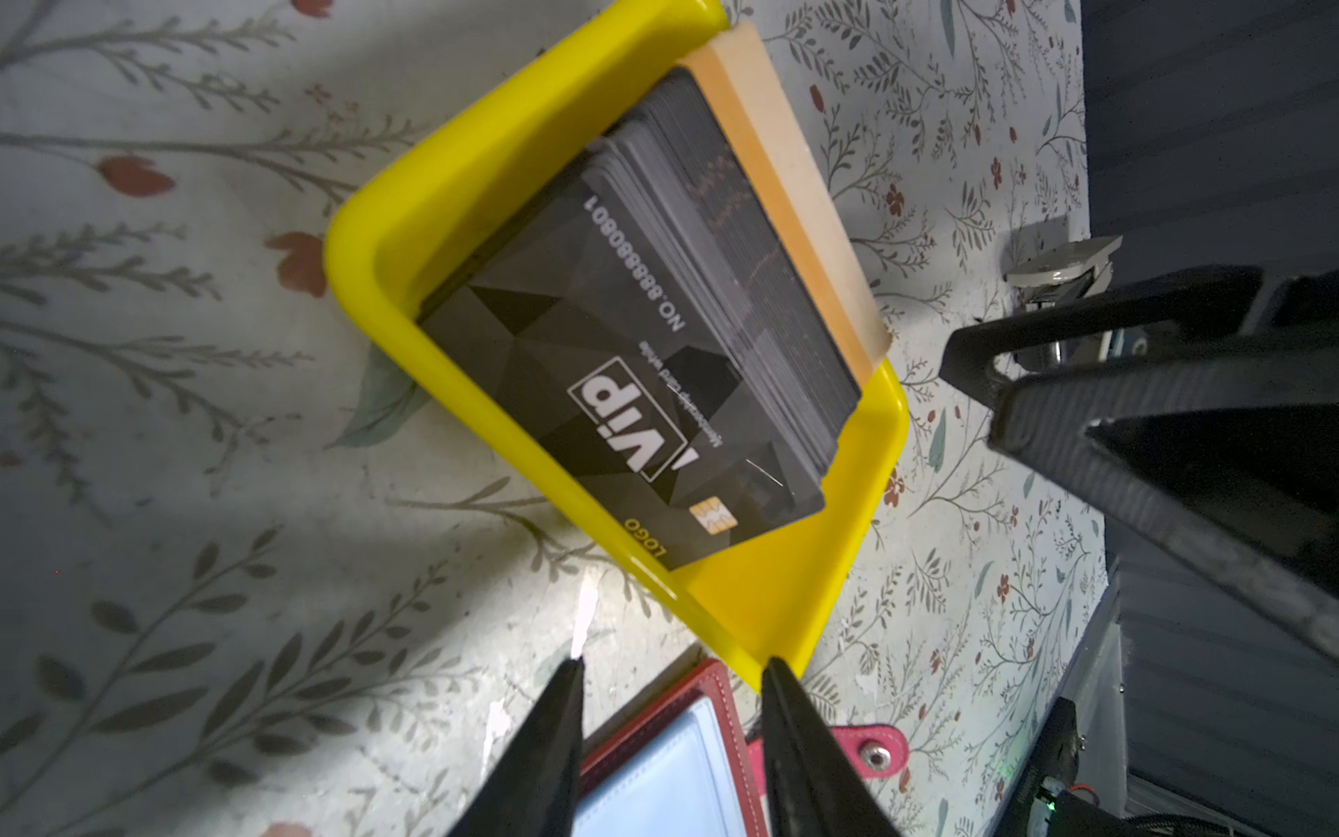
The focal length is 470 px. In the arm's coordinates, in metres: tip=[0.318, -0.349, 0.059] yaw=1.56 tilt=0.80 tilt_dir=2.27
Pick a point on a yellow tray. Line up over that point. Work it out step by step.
Yellow tray: at (639, 33)
Going straight down, the gripper lands at: (578, 621)
Offset right in the image ≈ -0.012 m, ignoring height (the point only appears right of the landing spot because of the viewpoint)
Offset up in the image ≈ 0.115 m
Image right, in the arm's axes = (cos(yaw), sin(yaw)) = (cos(1.56), sin(1.56)) = (0.011, 1.000)
Image up, in the arm's axes = (-sin(yaw), cos(yaw)) = (-1.000, 0.011)
Move = offset right × image right + offset up × image up = -0.012 × (0.011, 1.000) + 0.115 × (-1.000, 0.011) = (-0.115, -0.011) m
Goal = tip + move = (0.318, -0.349) + (-0.115, -0.011) = (0.203, -0.360) m
Distance to move = √((-0.115)² + (-0.011)²) = 0.116 m
Already lined up (within 0.02 m)? 0.116 ≥ 0.02, so no
